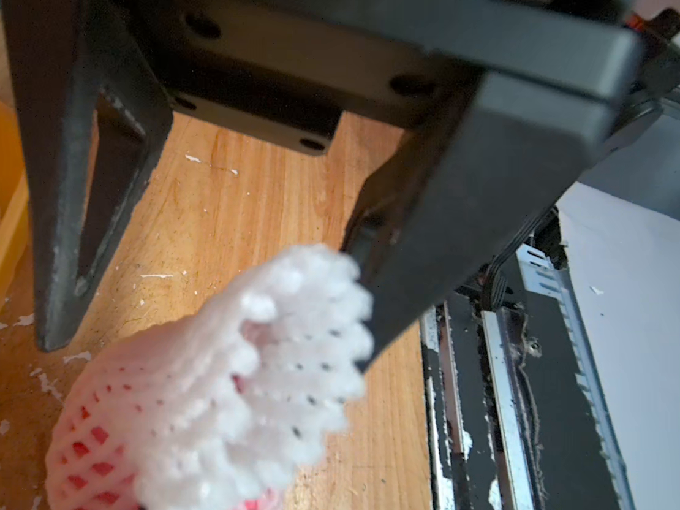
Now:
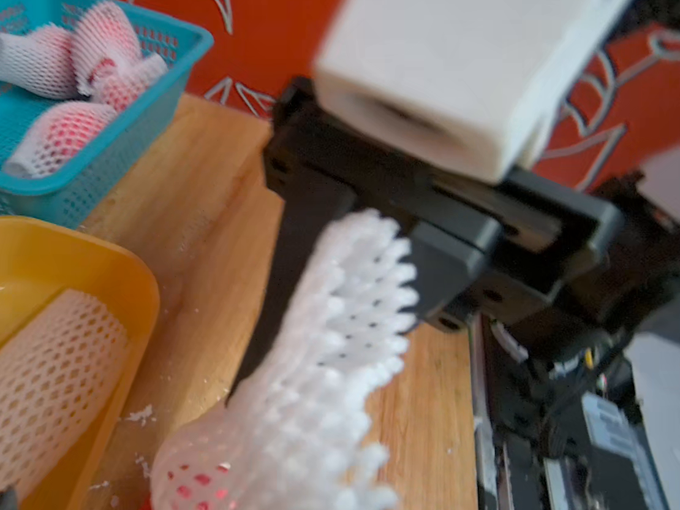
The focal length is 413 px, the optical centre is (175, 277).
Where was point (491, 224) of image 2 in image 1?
moved
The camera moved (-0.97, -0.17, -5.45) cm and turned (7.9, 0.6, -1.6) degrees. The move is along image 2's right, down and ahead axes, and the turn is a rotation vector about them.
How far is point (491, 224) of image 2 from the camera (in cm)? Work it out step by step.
Match in image 1: it moved, so can't triangulate
Depth by eye: about 10.4 cm
